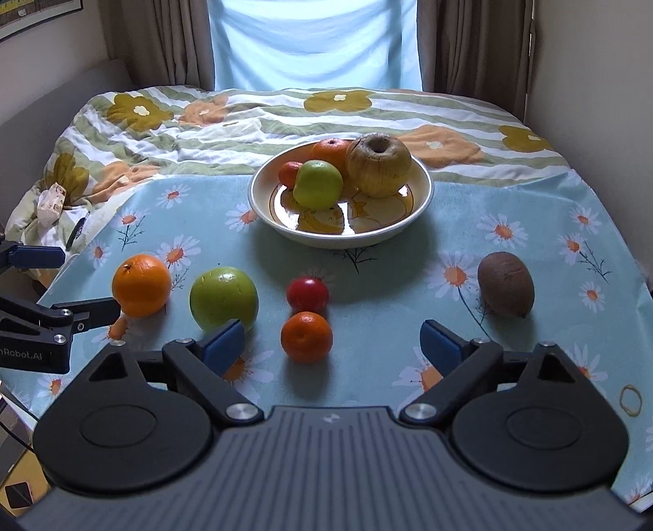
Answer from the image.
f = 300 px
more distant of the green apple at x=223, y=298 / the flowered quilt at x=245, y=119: flowered quilt
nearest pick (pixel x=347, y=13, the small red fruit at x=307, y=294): small red fruit at x=307, y=294
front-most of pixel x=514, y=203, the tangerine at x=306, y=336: tangerine at x=306, y=336
